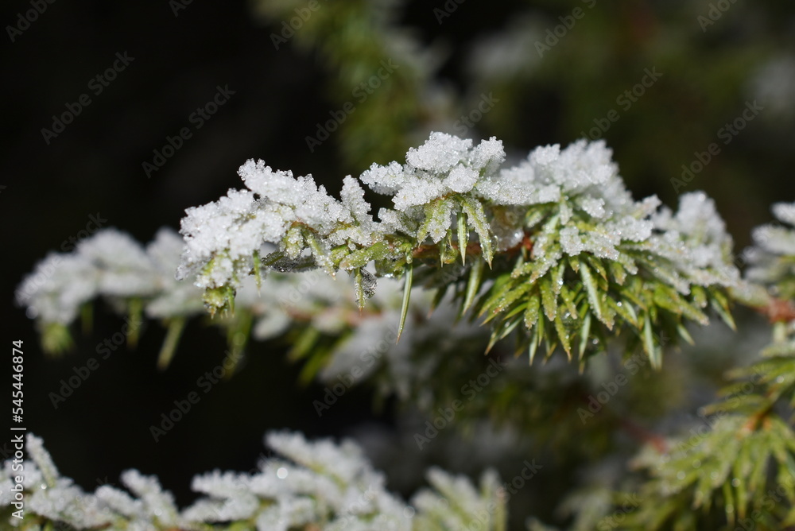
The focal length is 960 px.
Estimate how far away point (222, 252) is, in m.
0.148
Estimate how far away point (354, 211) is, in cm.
15.3
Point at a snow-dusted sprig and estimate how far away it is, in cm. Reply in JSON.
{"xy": [478, 224], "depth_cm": 15.0}
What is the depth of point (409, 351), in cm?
19.6
